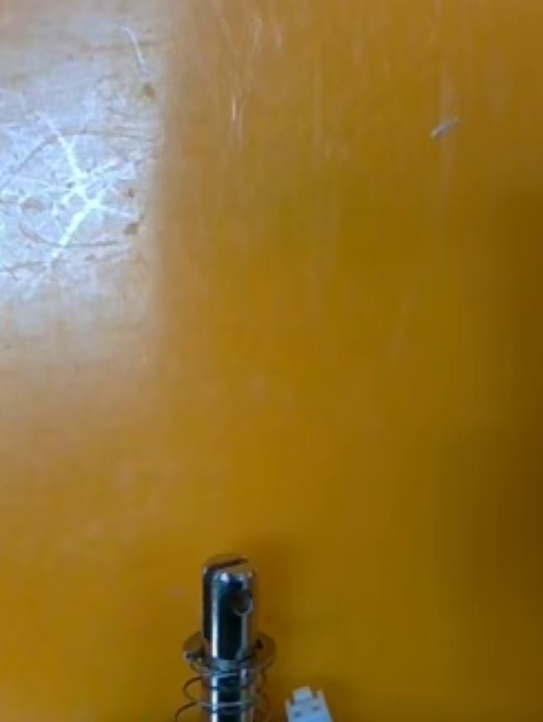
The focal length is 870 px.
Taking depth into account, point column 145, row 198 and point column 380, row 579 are 48 mm apart.
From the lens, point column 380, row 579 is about 96 mm away.
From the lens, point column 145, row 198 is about 91 mm away.
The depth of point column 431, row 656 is 97 mm.
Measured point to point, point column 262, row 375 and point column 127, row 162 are 26 mm apart.
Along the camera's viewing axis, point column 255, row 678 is 93 mm out.
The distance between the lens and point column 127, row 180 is 90 mm.
